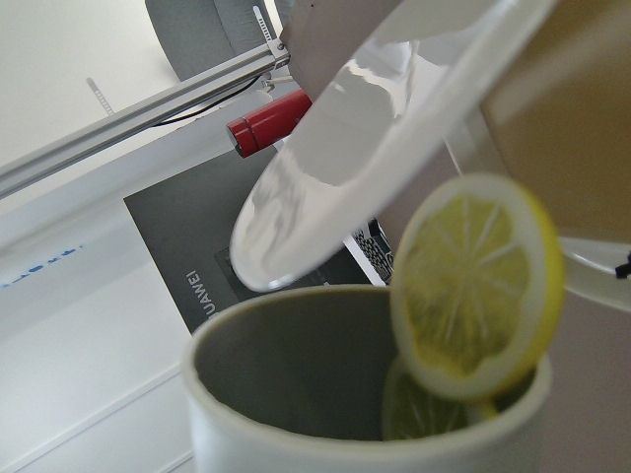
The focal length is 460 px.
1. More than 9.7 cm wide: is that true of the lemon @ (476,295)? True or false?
false
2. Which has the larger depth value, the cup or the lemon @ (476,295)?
the cup
